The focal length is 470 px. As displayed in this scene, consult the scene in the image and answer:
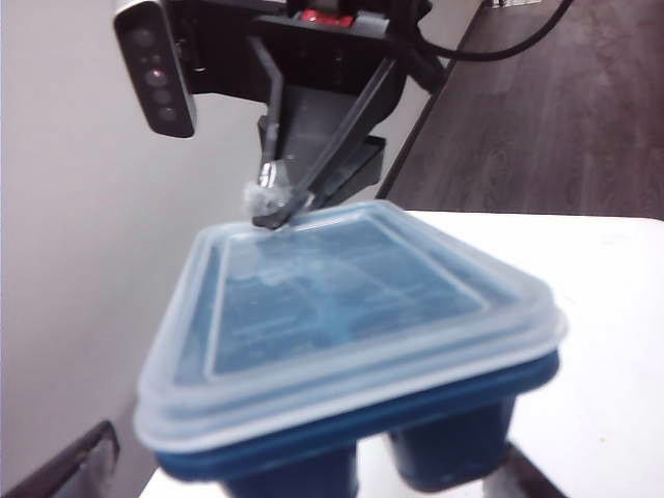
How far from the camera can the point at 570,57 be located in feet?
7.459

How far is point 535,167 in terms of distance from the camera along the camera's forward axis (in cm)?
170.5

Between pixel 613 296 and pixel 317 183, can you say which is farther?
pixel 613 296

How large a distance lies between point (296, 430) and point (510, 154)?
6.245 ft

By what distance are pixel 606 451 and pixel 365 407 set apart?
35.8cm

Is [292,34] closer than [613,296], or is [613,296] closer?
[292,34]

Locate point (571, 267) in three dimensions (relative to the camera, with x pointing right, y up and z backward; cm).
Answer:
(23.2, -1.7, -47.7)

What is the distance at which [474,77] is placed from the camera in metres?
2.384

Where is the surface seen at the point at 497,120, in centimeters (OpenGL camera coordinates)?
(66.6, 55.1, -201.0)

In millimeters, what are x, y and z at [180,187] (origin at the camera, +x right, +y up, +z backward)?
(-311, 122, -914)

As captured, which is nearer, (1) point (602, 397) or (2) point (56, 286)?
(1) point (602, 397)

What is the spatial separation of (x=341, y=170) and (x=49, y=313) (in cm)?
68.4

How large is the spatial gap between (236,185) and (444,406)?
1.036m

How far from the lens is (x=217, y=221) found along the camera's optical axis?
1.019 meters

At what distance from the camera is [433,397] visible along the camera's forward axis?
6.7cm

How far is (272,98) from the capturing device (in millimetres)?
174

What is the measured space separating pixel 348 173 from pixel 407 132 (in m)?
1.894

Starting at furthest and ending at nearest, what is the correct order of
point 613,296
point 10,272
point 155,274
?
point 155,274, point 10,272, point 613,296

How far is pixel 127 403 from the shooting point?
843 mm

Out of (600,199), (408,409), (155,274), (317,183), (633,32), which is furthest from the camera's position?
(633,32)

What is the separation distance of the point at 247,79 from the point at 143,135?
0.705 m

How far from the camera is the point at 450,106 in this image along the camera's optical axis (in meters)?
2.216

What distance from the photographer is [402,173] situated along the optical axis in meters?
1.899
